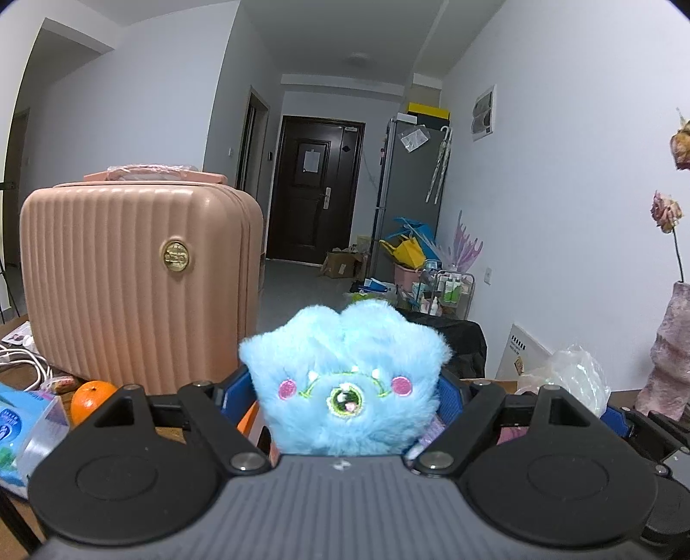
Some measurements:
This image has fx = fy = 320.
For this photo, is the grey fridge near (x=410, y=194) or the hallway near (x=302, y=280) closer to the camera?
That's the grey fridge.

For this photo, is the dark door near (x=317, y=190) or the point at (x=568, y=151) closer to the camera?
That's the point at (x=568, y=151).

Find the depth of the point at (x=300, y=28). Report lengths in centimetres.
I'd estimate 236.8 centimetres.

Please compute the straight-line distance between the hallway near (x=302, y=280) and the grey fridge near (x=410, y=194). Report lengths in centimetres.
167.2 centimetres or so.

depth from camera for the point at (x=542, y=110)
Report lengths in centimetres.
Approximately 108.2 centimetres.

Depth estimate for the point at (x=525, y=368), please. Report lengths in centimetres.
Around 110.7 centimetres.

